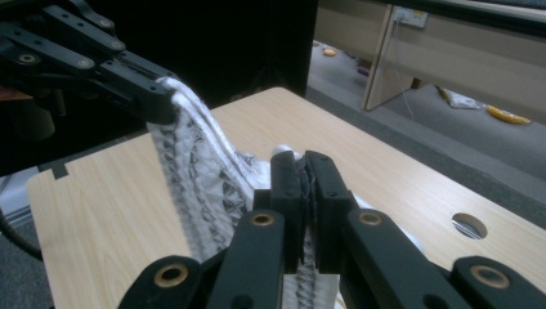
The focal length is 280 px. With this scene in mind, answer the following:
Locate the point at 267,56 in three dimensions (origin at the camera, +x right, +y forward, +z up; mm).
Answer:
(-30, 1581, 556)

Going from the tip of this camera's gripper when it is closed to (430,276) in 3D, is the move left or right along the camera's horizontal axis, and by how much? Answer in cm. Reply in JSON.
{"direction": "right", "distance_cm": 2.1}

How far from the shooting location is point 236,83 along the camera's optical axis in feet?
5.030

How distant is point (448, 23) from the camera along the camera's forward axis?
1.323 m

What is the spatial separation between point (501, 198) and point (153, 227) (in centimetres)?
152.7

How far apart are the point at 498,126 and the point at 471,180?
66.8 cm

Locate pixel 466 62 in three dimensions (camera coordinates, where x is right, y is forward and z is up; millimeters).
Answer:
(936, 1338, 443)

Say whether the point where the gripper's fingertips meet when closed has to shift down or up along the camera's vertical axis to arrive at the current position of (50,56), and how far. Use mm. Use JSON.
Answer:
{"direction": "up", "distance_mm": 55}

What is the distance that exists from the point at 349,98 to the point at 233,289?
207.2 cm

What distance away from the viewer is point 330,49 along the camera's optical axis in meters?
2.738

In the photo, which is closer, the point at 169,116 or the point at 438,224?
the point at 169,116

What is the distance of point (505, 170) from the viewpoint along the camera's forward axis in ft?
4.759

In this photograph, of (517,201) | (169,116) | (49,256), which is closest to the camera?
(169,116)

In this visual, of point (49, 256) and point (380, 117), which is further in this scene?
point (380, 117)

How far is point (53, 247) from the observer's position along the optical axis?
38.9cm

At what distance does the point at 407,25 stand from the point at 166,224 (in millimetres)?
1582

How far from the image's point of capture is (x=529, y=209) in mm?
1253

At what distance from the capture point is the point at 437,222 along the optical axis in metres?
0.439

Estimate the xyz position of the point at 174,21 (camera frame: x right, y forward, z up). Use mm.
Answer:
(-393, 1115, 533)

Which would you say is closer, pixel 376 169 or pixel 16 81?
pixel 16 81

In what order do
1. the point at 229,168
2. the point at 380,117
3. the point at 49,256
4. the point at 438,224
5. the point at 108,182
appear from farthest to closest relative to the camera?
the point at 380,117 > the point at 108,182 > the point at 438,224 > the point at 49,256 > the point at 229,168

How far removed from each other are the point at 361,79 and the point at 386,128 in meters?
0.684

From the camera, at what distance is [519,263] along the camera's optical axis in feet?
1.270

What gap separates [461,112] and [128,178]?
6.877 feet

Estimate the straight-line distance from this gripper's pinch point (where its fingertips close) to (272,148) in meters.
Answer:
0.458

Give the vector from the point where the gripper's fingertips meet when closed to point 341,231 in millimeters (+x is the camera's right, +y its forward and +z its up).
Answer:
(10, -37, -14)

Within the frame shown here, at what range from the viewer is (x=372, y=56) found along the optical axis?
172.8 cm
